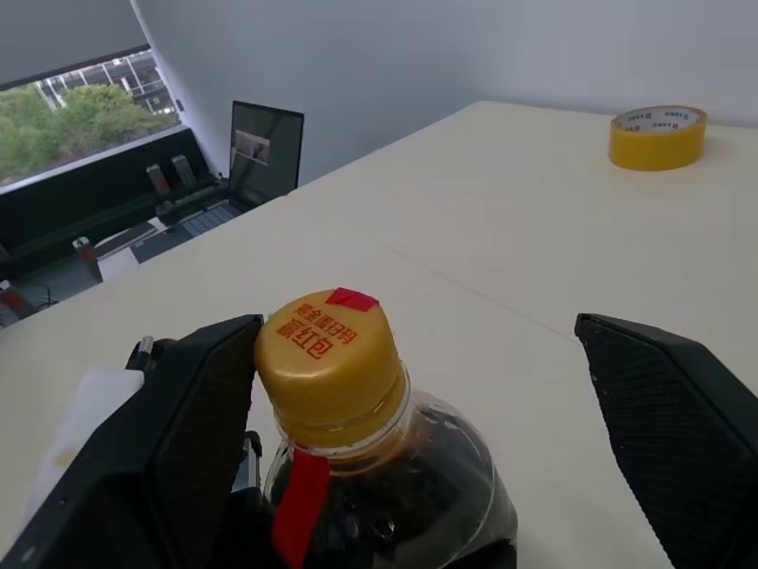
Suppose the yellow cap at (327, 362) and the yellow tape roll swapped spots. In the image, which side of the yellow cap at (327, 362) would the yellow tape roll then be on: left or right?
left
If the image is revealed gradually from the bottom up, which of the yellow cap at (327, 362) or the yellow tape roll appears first?
the yellow cap
Which would a vertical shutter slit moving right-to-left across the frame expose last, the yellow cap at (327, 362) or the yellow tape roll?
the yellow cap
Which would need the smaller protective sleeve, the yellow tape roll or the yellow cap at (327, 362)?
the yellow cap
Would it be wrong to call the yellow cap at (327, 362) the smaller one compared with the yellow tape roll?
no
